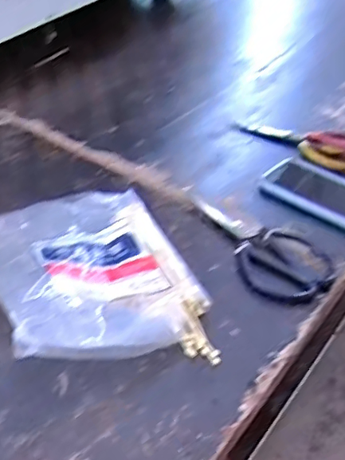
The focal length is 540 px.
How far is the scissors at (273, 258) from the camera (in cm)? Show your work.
Edges: (195, 207), (326, 253)
True span parallel to the image plane ≈ 15.3 cm
Span in the image = √((326 - 195)² + (253 - 207)²) = 139 px
Depth = focal length · true span / span in the image = 540 · 15.3 / 139 = 59.4 cm
